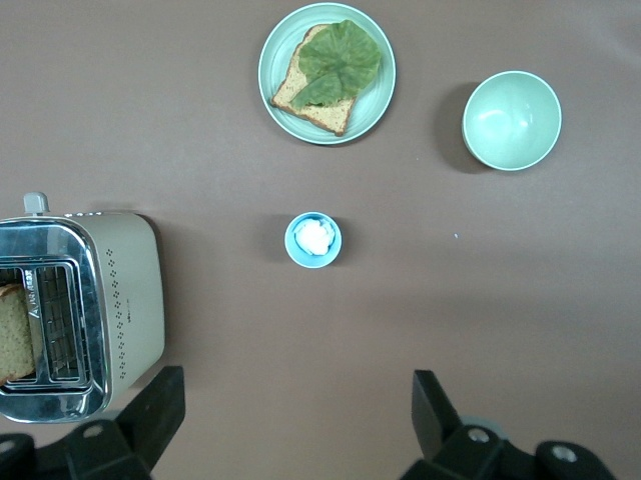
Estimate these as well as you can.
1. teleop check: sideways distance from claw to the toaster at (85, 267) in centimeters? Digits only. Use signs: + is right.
-26.4
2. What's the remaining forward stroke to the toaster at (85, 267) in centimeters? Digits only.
28.0
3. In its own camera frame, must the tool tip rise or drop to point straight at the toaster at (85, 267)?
up
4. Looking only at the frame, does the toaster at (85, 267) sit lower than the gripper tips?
no
